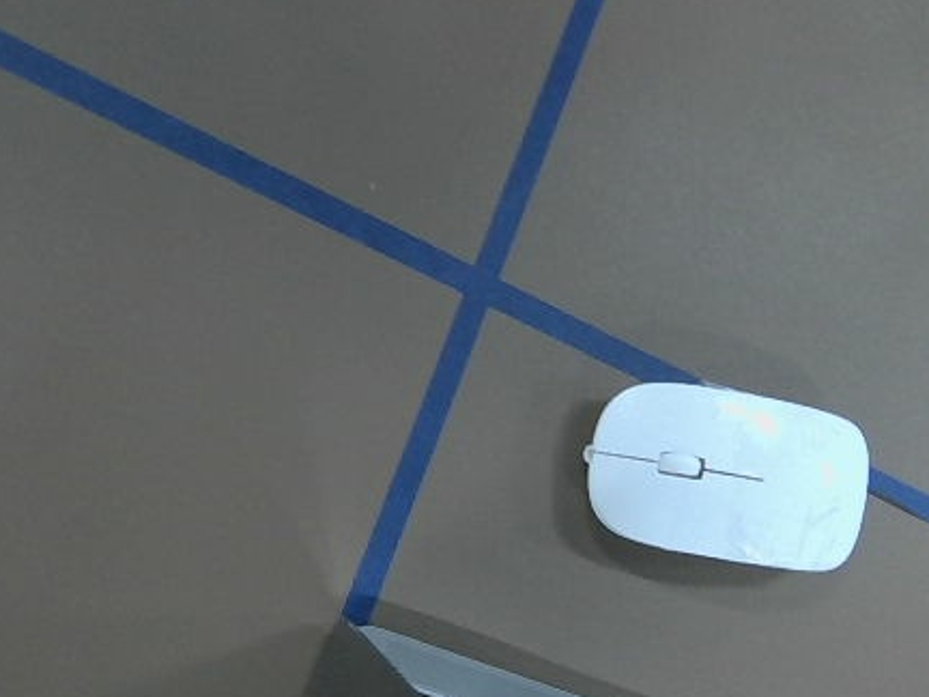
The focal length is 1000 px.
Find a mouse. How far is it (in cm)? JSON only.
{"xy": [699, 467], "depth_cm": 33.1}
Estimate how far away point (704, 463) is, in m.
0.333
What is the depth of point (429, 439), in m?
0.328
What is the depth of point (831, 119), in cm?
38.0
